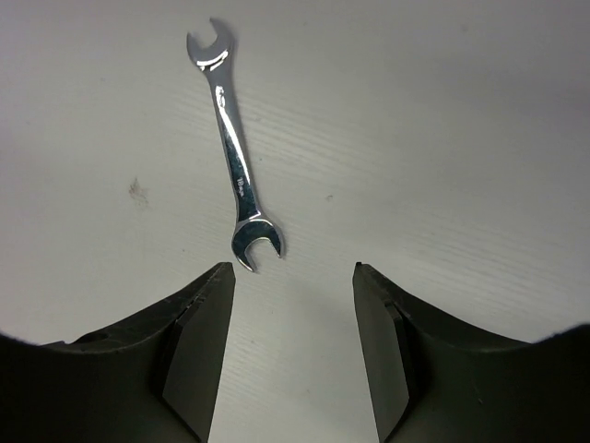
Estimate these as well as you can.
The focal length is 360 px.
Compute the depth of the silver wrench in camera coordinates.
9.5 in.
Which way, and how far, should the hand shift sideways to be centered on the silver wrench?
1.0 in to the left.
